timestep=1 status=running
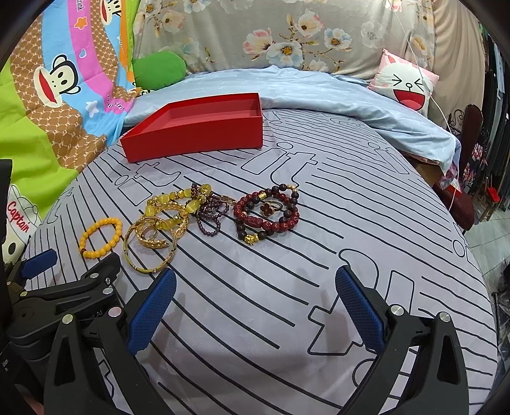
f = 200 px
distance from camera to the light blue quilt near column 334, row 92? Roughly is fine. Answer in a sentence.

The light blue quilt near column 334, row 92 lies at roughly 57cm from the camera.

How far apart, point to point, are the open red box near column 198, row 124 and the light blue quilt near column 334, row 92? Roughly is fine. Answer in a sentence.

The Euclidean distance from the open red box near column 198, row 124 to the light blue quilt near column 334, row 92 measures 57cm.

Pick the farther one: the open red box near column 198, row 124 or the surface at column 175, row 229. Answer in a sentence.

Of the open red box near column 198, row 124 and the surface at column 175, row 229, the more remote from the camera is the open red box near column 198, row 124.

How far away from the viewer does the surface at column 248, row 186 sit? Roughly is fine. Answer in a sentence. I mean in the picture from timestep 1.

The distance between the lens and the surface at column 248, row 186 is 23cm.

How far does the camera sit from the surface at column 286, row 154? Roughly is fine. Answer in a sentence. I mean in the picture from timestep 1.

Looking through the camera, the surface at column 286, row 154 is about 28cm away.

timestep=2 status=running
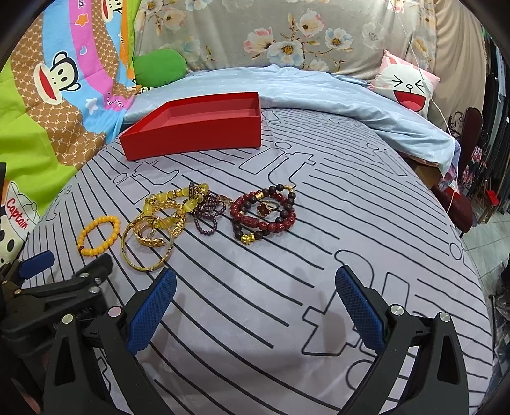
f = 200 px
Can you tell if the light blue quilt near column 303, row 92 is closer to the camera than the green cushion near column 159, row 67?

yes

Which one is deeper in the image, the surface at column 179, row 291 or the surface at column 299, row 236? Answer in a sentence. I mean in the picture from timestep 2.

Between the surface at column 299, row 236 and the surface at column 179, row 291, the greater distance from the camera belongs to the surface at column 299, row 236.

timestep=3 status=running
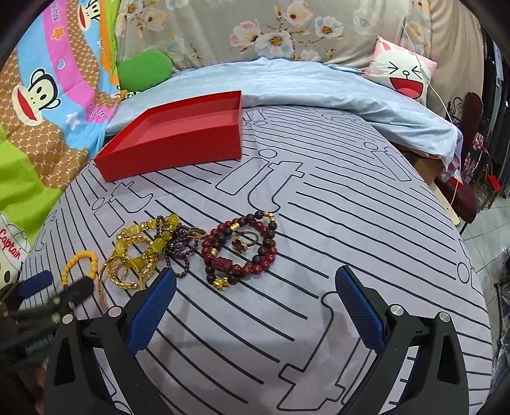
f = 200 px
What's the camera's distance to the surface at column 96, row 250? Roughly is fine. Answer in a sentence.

The surface at column 96, row 250 has a depth from the camera of 17cm.

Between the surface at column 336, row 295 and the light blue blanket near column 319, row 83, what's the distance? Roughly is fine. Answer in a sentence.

The estimated distance from the light blue blanket near column 319, row 83 to the surface at column 336, row 295 is 64cm.

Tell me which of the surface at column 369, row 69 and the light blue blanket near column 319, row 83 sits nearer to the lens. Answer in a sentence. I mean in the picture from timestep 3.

Looking at the surface at column 369, row 69 and the light blue blanket near column 319, row 83, the camera sits closer to the light blue blanket near column 319, row 83.

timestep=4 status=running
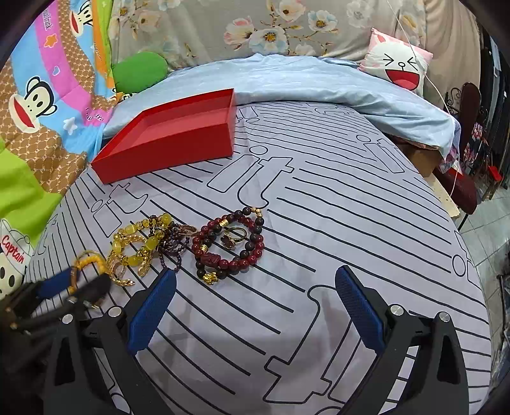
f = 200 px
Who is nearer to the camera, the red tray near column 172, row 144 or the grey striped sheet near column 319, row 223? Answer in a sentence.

Of the red tray near column 172, row 144 and the grey striped sheet near column 319, row 223, nearest the camera position is the grey striped sheet.

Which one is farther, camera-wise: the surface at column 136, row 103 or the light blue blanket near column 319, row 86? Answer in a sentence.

In terms of distance to the camera, between the surface at column 136, row 103 and the light blue blanket near column 319, row 86 the larger belongs to the surface at column 136, row 103.

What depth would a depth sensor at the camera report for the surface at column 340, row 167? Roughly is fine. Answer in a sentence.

Measured from the camera, the surface at column 340, row 167 is 23cm away.

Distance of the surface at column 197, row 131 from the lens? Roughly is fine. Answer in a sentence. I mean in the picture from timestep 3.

Seen from the camera, the surface at column 197, row 131 lies at a depth of 22cm.

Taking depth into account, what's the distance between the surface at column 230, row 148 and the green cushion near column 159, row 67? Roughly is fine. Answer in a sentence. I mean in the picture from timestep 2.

A string stretched from the surface at column 230, row 148 to the green cushion near column 159, row 67 would measure 100cm.

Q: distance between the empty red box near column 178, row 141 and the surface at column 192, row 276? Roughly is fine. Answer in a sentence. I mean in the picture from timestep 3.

The actual distance between the empty red box near column 178, row 141 and the surface at column 192, row 276 is close to 17cm.

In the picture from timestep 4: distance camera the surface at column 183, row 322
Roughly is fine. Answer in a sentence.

The scene depth at the surface at column 183, row 322 is 13cm.

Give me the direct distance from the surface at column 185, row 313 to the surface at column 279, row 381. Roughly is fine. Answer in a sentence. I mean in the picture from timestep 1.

A straight line from the surface at column 185, row 313 to the surface at column 279, row 381 would be 8cm long.

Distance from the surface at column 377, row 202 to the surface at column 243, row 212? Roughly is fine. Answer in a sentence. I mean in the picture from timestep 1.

A straight line from the surface at column 243, row 212 to the surface at column 377, row 202 would be 15cm long.

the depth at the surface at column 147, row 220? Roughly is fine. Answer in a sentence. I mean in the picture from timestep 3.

Judging by eye, the surface at column 147, row 220 is 20cm from the camera.

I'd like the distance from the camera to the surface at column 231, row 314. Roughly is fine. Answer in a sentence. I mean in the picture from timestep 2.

The z-distance from the camera to the surface at column 231, row 314 is 12cm.

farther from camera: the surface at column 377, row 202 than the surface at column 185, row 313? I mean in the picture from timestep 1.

yes

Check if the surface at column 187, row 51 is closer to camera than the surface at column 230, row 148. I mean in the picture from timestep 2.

no

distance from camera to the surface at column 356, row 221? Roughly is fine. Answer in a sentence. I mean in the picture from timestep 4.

In camera coordinates, the surface at column 356, row 221 has a depth of 17cm.

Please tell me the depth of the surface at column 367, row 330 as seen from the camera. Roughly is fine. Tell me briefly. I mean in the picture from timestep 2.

The depth of the surface at column 367, row 330 is 7cm.

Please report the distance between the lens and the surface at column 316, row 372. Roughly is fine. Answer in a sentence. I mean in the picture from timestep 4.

The camera is separated from the surface at column 316, row 372 by 9cm.

